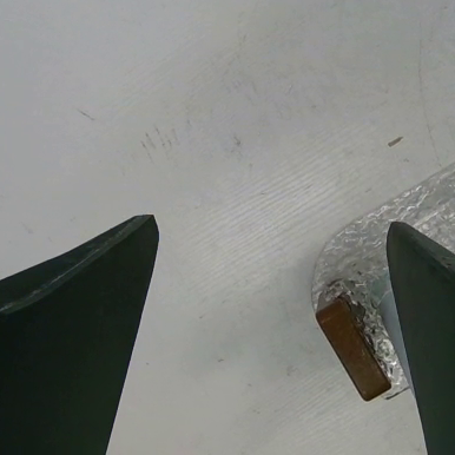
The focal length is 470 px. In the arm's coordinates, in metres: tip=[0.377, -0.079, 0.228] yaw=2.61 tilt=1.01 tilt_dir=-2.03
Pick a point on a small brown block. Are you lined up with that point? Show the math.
Small brown block: pixel (336, 318)
Going straight down, the gripper lands at: (313, 231)
Error right in the picture: about 0.019 m
Error up in the picture: about -0.052 m
Picture right, in the arm's axes = (cos(yaw), sin(yaw)) = (cos(2.61), sin(2.61)) = (-0.862, 0.507)
Picture up, in the arm's axes = (-sin(yaw), cos(yaw)) = (-0.507, -0.862)
Move = error right * picture right + error up * picture up = 0.019 * (-0.862, 0.507) + (-0.052) * (-0.507, -0.862) = (0.010, 0.054) m
Goal = tip + move = (0.377, -0.079) + (0.010, 0.054) = (0.387, -0.025) m
Length of the move = sqrt(0.010^2 + 0.054^2) = 0.055 m
Lined up (within 0.02 m)? 0.055 >= 0.02, so no
